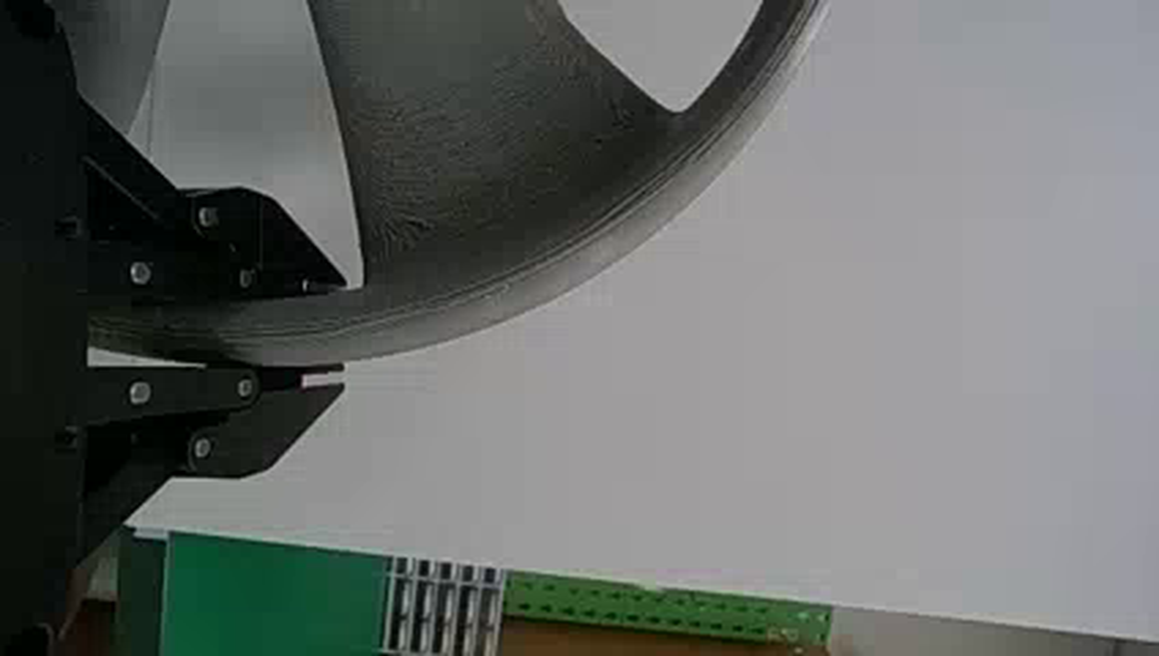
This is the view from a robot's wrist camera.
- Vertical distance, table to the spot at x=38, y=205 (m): 0.277
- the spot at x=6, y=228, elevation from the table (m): 0.280
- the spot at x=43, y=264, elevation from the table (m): 0.278
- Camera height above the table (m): 0.354
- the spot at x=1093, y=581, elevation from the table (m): 0.000
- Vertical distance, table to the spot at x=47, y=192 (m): 0.275
